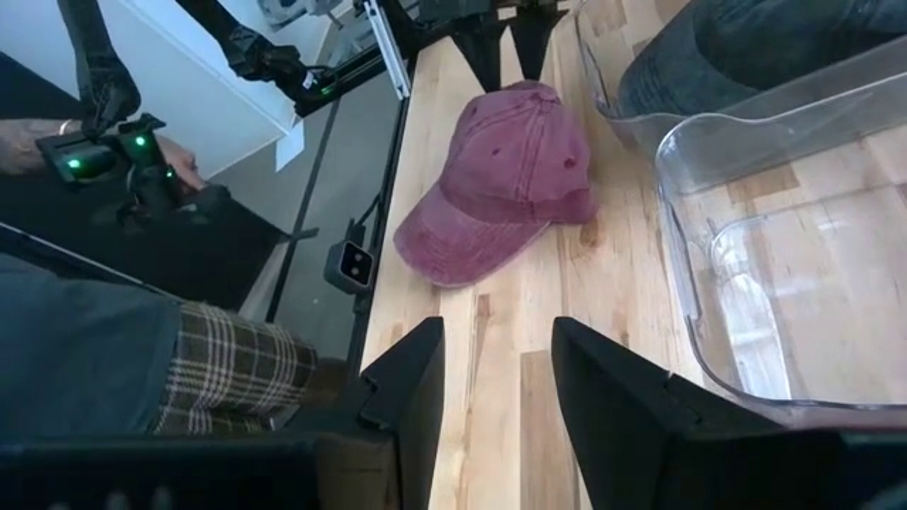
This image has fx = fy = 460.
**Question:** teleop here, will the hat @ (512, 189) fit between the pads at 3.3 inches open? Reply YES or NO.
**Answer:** NO

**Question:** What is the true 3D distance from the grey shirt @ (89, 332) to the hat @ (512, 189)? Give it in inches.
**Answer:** 29.3 inches

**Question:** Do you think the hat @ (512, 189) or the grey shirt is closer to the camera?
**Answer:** the hat

